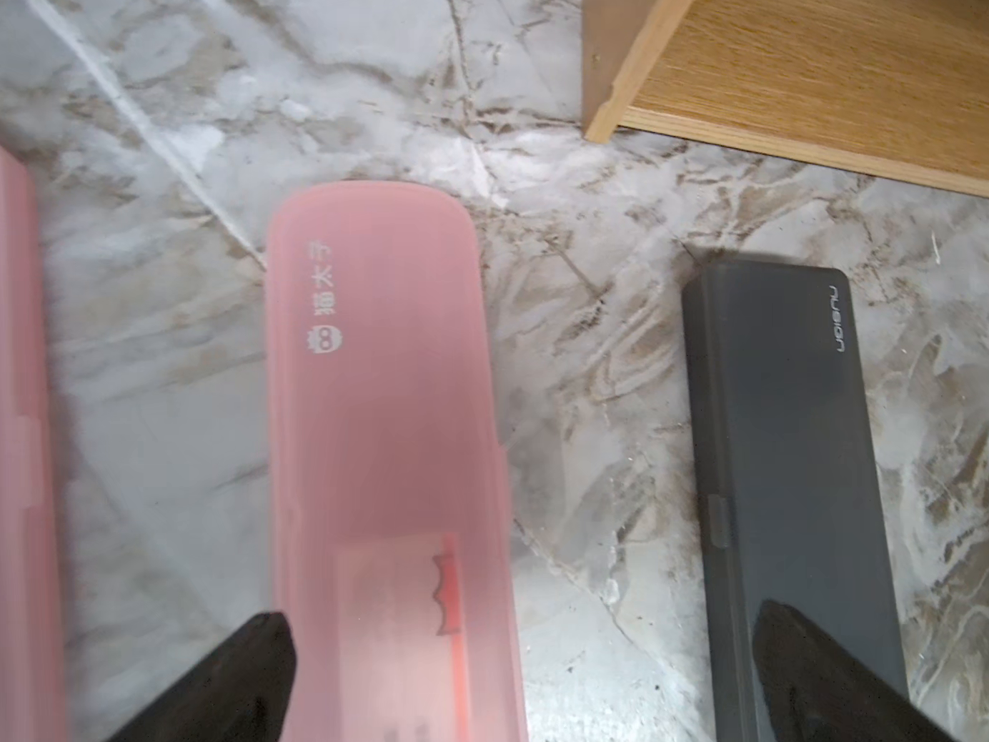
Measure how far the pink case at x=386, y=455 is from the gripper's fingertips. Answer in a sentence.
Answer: The distance from the fingertips to the pink case at x=386, y=455 is 8.1 cm.
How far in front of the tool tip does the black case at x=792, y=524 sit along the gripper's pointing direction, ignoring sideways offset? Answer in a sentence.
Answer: Measured along the approach axis, the fingertips are short of the black case at x=792, y=524 by 7.4 cm.
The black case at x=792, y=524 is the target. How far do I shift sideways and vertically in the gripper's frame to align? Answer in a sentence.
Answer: The gripper should go 10.1 cm to the right and 4.5 cm down.
